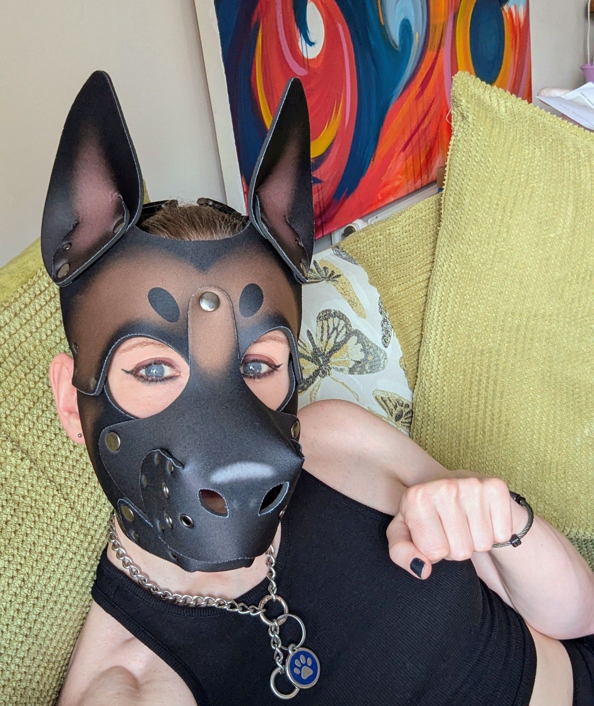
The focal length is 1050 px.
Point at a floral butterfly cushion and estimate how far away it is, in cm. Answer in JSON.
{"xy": [350, 341], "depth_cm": 126.9}
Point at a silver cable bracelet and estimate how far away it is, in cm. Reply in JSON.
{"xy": [528, 524], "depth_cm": 104.1}
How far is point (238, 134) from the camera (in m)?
1.48
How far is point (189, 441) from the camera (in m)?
0.87
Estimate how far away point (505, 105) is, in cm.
128.4
